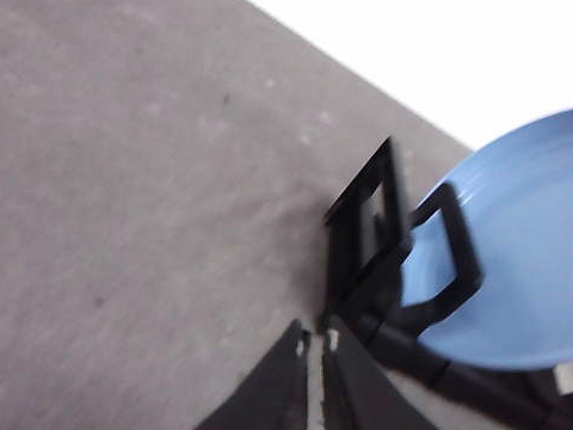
the blue plate at pixel (x=568, y=247) depth	32 centimeters
farthest of the spot at (x=528, y=17) and the spot at (x=18, y=45)	the spot at (x=528, y=17)
the spot at (x=41, y=300) depth (from camera)	23 centimeters
the spot at (x=29, y=352) depth (from camera)	22 centimeters
